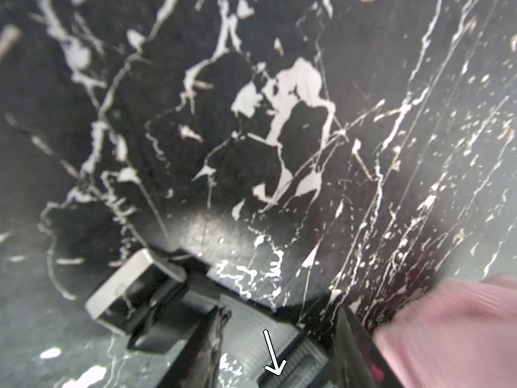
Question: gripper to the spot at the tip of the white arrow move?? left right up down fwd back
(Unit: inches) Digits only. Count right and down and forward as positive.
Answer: [-0.1, 1.5, 0.2]

